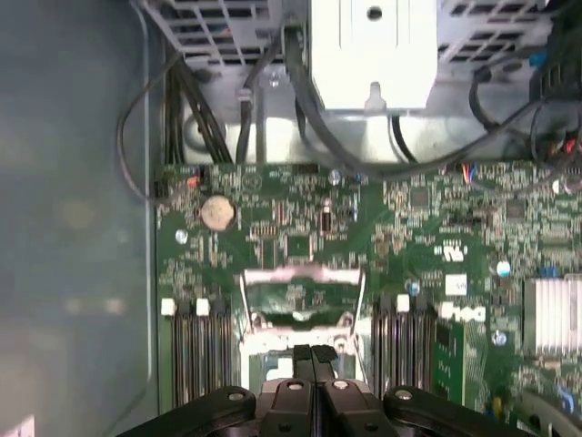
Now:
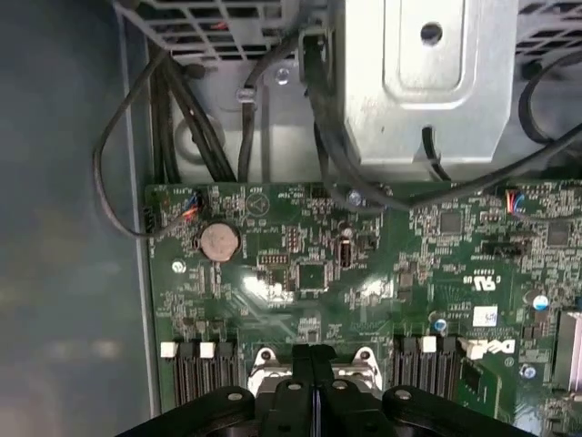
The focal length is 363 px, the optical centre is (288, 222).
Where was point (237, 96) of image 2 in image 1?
[237, 95]
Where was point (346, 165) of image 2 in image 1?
[317, 121]
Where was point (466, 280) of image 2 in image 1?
[436, 251]
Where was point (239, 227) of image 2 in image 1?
[235, 201]
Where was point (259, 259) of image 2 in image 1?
[252, 230]
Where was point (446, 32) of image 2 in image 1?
[385, 12]
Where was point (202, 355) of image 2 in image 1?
[198, 312]
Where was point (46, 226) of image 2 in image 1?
[79, 163]
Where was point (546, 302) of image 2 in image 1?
[508, 268]
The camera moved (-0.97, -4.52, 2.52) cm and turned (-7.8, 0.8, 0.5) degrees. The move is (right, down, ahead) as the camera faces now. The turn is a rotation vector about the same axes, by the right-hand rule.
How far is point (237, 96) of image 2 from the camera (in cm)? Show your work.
Same point in image 1: (237, 95)
Lens distortion: small
Without the rotation = (237, 95) rotated by (7.8, -0.8, -0.5) degrees = (227, 37)
Parallax in y = 37 - 96 = -59 px
Pixels from centre = 37 - 222 = -185 px
Depth = (focal length * move down - pixels from centre * move ahead) / parallax = (363 * (-4.52) - (-185) * 2.52) / (-59) = (-1640.76 - (-466.2)) / (-59) = -1174.56 / (-59) = 19.9 cm
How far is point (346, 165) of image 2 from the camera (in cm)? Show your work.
Same point in image 1: (317, 121)
Lens distortion: small
Without the rotation = (317, 121) rotated by (7.8, -0.8, -0.5) degrees = (312, 65)
Parallax in y = 65 - 165 = -100 px
Pixels from centre = 65 - 222 = -157 px
Depth = (focal length * move down - pixels from centre * move ahead) / parallax = (363 * (-4.52) - (-157) * 2.52) / (-100) = (-1640.76 - (-395.64)) / (-100) = -1245.12 / (-100) = 12.5 cm
